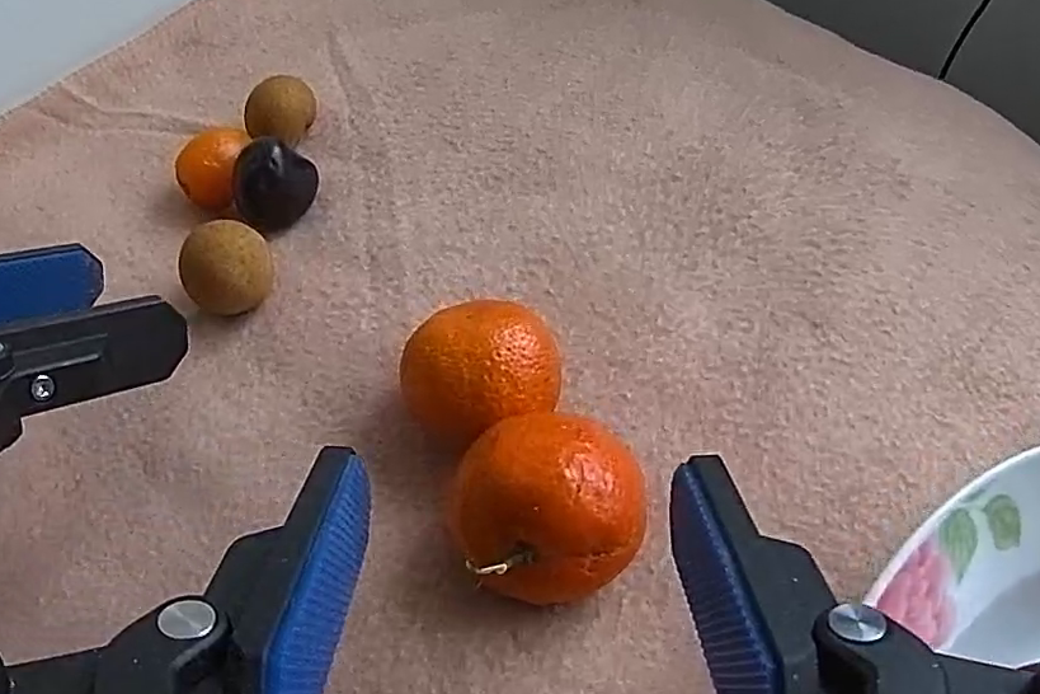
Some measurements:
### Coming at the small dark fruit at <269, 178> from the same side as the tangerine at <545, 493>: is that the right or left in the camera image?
right

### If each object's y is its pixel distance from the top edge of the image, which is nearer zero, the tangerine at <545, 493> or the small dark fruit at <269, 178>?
the small dark fruit

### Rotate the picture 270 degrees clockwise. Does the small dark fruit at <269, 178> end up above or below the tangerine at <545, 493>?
below

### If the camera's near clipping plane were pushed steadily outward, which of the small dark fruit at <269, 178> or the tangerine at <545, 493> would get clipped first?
the tangerine

